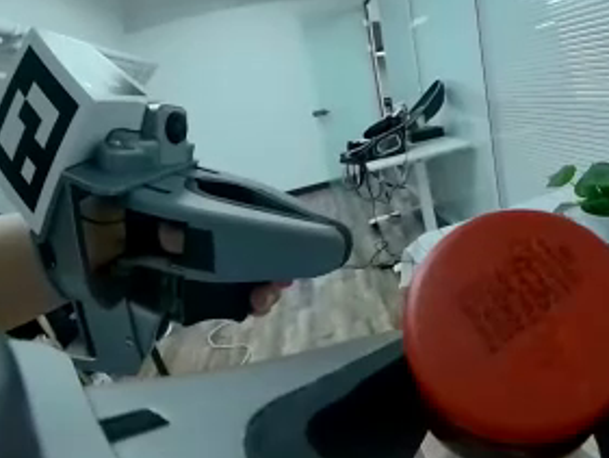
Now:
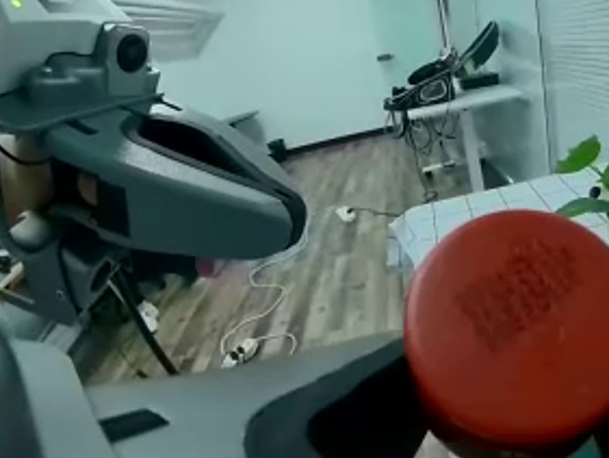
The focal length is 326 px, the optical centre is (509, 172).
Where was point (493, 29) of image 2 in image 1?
[439, 86]
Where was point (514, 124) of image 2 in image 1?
[458, 173]
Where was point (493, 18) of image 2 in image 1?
[438, 76]
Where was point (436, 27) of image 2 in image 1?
[370, 83]
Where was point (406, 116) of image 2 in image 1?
[364, 168]
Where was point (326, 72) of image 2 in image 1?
[261, 128]
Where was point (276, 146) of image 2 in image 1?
hidden
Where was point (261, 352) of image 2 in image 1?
hidden
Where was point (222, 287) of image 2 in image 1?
[180, 350]
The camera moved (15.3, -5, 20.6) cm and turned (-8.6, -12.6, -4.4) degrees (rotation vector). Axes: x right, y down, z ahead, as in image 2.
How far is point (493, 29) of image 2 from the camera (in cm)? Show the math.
Match in image 1: (439, 86)
Lens distortion: too large to triangulate
Depth by eye ≈ 199.1 cm
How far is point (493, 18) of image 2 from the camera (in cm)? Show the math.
Match in image 1: (438, 76)
Lens distortion: too large to triangulate
Depth by eye ≈ 212.5 cm
